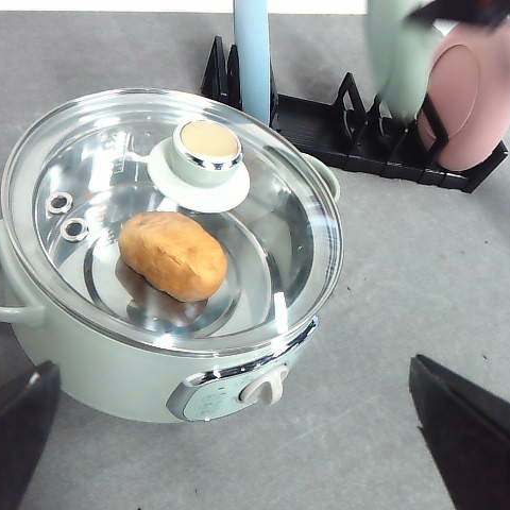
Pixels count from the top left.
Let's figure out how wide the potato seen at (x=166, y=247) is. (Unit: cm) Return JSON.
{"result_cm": 6}
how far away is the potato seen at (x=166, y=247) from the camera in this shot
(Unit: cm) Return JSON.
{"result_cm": 37}
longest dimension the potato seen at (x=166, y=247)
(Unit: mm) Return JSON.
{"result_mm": 89}
